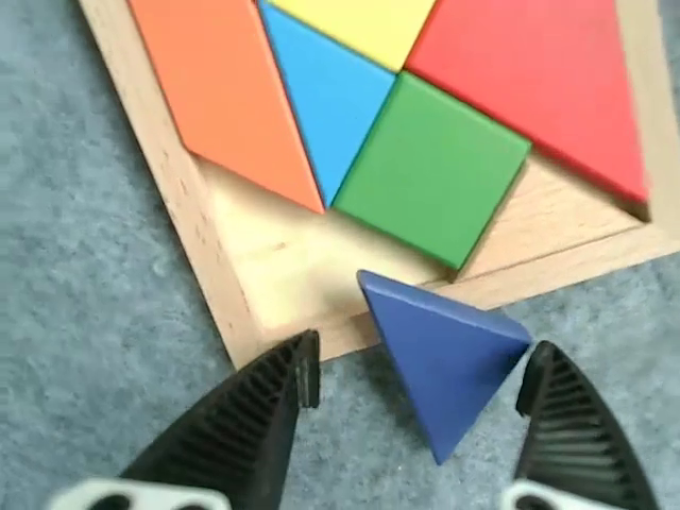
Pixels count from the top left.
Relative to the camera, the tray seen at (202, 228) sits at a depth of 0.11 m.
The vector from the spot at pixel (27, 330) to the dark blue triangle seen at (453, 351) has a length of 0.11 m.
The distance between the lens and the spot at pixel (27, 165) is 0.11 m.
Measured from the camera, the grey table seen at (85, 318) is 0.12 m away.
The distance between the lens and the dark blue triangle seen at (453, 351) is 0.11 m.
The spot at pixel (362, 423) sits 0.14 m from the camera.
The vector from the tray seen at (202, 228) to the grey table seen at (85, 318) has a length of 0.04 m.
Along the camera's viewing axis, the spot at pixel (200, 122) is 0.11 m out.
